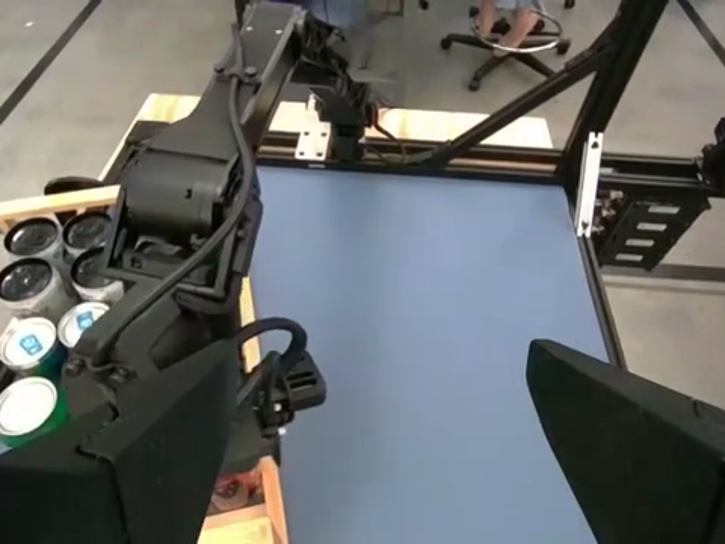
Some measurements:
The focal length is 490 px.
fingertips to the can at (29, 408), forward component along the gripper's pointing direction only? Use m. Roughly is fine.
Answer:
0.27 meters
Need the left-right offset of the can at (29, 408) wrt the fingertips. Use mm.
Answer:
287 millimeters to the left
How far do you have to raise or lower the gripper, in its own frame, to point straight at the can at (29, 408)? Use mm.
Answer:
204 millimeters down
